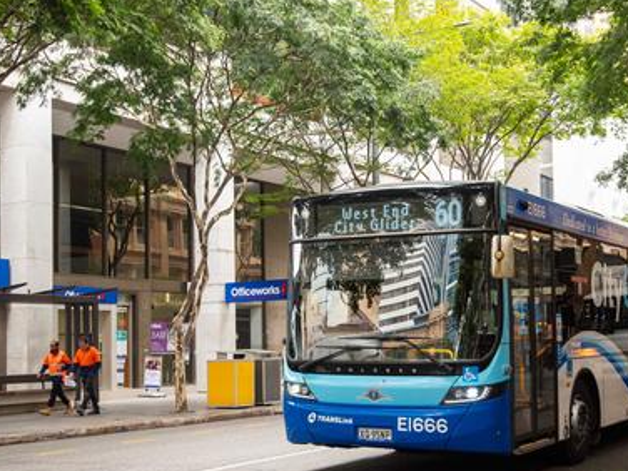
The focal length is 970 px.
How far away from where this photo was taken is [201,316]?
3058cm

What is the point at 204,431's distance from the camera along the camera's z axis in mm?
17392

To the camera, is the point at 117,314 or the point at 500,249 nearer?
the point at 500,249

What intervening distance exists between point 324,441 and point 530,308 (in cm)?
254

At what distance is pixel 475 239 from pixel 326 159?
16.0m

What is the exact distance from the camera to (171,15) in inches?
719

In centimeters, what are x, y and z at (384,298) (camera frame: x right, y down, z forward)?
(70, 62, 957)

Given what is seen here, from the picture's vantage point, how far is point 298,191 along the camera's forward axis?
92.1ft

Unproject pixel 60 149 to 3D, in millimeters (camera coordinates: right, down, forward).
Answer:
(-7226, -2465, 28564)

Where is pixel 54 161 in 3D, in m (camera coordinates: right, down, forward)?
(-7.34, -2.11, 28.29)

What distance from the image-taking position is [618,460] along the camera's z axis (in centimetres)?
1163

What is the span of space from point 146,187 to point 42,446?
16211 mm

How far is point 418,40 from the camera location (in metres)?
27.3

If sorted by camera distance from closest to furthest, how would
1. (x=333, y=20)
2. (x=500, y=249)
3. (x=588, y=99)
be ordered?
1. (x=500, y=249)
2. (x=588, y=99)
3. (x=333, y=20)

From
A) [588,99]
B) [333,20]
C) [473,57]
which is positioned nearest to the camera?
[588,99]

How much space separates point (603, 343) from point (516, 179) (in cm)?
4148

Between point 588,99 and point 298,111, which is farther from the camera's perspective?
point 298,111

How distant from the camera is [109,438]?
666 inches

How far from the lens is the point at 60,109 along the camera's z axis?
2606 cm

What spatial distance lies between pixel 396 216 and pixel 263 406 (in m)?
13.6

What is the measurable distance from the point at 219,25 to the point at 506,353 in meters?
12.6

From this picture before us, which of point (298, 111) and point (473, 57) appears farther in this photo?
point (473, 57)

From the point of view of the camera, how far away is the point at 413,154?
90.5 feet
